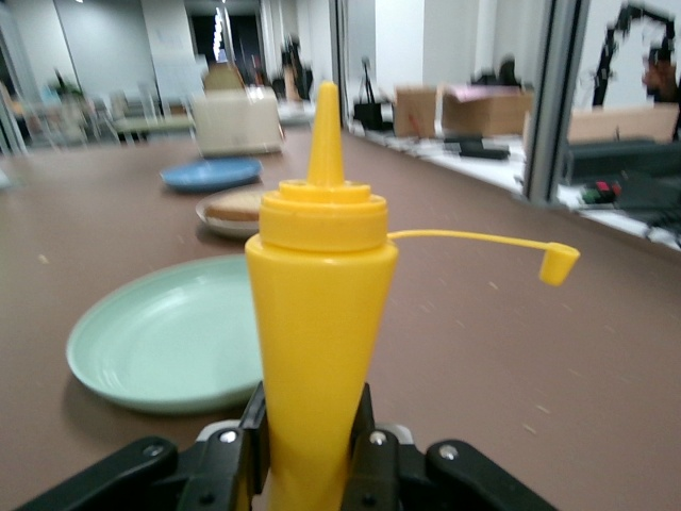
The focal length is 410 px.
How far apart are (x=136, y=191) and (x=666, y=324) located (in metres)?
0.83

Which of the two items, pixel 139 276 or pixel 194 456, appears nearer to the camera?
pixel 194 456

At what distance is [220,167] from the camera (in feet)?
2.88

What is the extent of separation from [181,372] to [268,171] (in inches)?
27.32

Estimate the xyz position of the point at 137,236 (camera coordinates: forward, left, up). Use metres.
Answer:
(0.551, 0.276, 0.028)

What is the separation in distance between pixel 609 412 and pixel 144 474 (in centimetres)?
24.6

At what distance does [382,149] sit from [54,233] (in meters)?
0.81

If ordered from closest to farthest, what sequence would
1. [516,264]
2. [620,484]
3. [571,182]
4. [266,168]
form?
[620,484] → [516,264] → [571,182] → [266,168]

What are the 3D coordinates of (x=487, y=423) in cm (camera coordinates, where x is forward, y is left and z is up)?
(23.2, -8.2, -9.4)

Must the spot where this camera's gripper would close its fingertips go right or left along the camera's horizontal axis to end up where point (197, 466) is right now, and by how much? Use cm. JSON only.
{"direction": "left", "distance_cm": 2.7}

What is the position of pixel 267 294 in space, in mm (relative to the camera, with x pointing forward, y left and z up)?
(104, 19, -9)

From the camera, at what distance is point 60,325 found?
351mm

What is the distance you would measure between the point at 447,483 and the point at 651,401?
0.696 ft

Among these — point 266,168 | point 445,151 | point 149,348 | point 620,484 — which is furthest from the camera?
point 445,151

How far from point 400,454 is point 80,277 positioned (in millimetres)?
444

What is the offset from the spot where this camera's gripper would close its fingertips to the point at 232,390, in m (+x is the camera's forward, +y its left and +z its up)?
(0.065, 0.051, -0.014)

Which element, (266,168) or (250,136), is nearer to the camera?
(266,168)

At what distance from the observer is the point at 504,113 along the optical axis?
1220mm

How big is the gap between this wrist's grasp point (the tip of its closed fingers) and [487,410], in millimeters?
127

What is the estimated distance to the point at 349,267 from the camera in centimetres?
10.0

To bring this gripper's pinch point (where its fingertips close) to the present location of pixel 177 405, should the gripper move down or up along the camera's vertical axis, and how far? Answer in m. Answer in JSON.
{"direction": "down", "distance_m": 0.021}

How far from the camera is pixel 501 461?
0.684 ft

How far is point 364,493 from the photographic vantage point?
0.289ft

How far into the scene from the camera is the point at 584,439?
219 mm

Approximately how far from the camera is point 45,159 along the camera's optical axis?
124.1cm

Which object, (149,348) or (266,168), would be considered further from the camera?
(266,168)

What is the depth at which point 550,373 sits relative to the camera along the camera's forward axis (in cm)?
26.8
